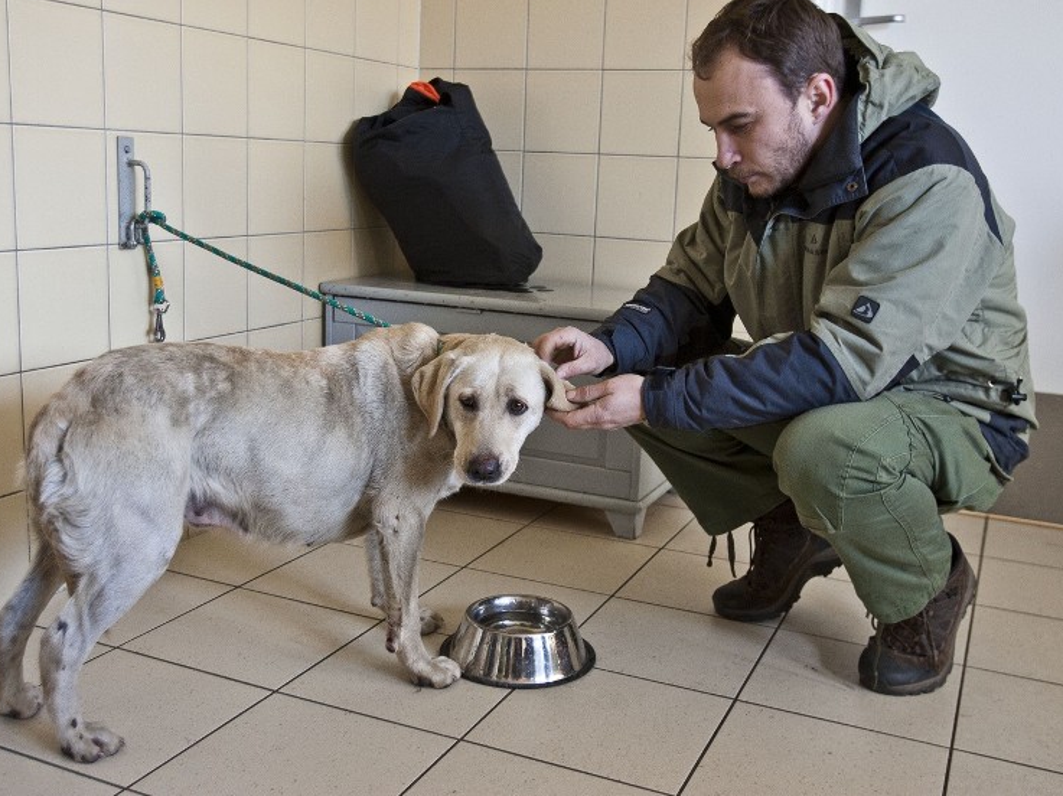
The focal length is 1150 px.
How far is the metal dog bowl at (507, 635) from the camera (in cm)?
235.2
